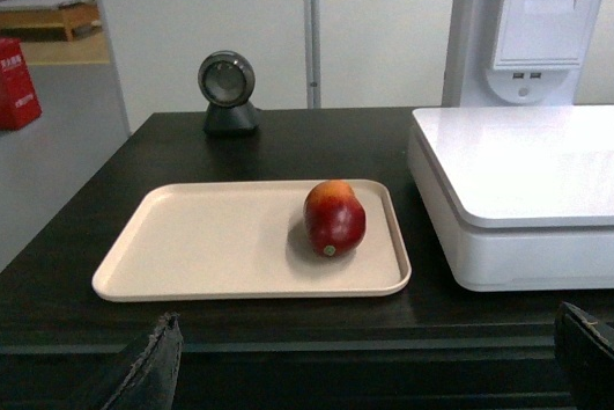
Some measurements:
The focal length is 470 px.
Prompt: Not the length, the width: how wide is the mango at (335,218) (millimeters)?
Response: 62 millimeters, roughly.

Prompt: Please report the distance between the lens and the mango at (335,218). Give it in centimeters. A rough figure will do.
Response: I'd say 46 centimeters.

